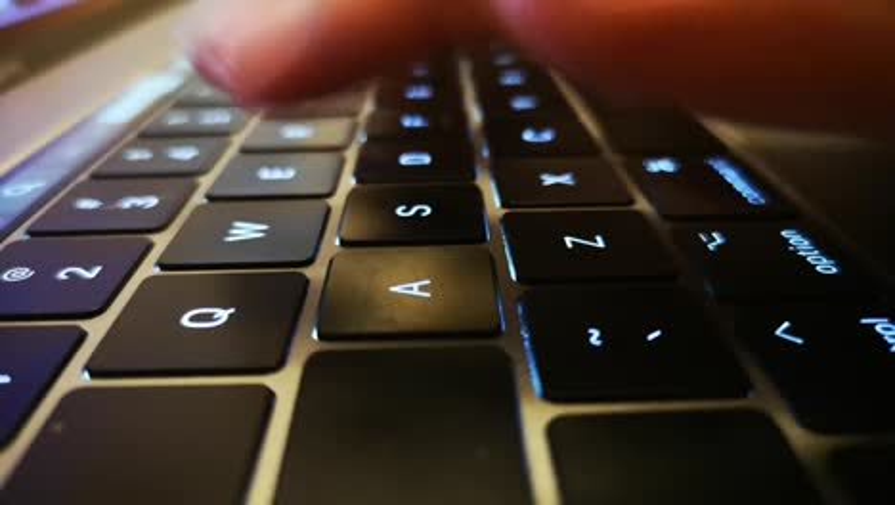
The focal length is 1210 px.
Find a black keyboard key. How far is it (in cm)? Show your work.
Position in the image: (626, 347)
Endpoints: (524, 329), (735, 362)
Span in pixels = √((735 - 524)² + (362 - 329)²) = 214 px
True span ≈ 1.6 cm
Depth = focal length × true span / span in pixels = 1210 × 1.6 / 214 = 9.0 cm
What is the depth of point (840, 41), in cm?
8.9
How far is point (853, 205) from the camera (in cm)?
11.1
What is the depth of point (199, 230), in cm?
11.1
